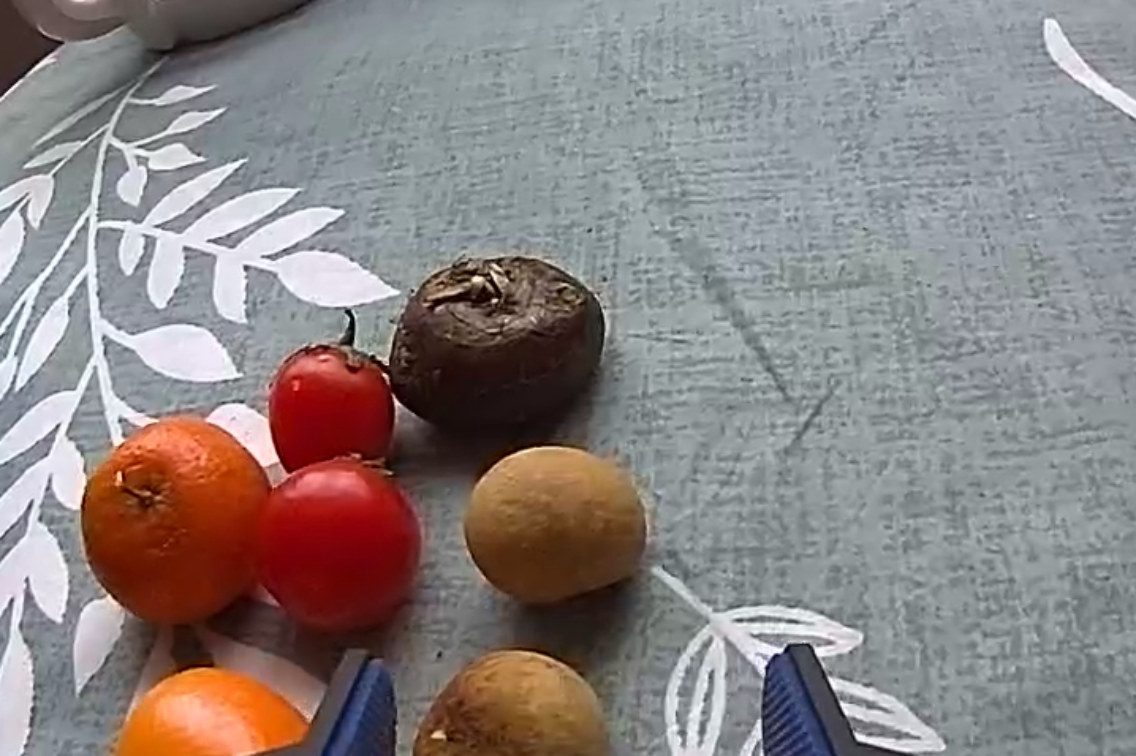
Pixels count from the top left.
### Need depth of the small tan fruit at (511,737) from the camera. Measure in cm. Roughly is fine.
13 centimeters

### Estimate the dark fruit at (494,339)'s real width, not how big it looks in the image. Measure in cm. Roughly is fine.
4 centimeters

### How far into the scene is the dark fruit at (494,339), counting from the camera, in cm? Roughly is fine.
18 centimeters

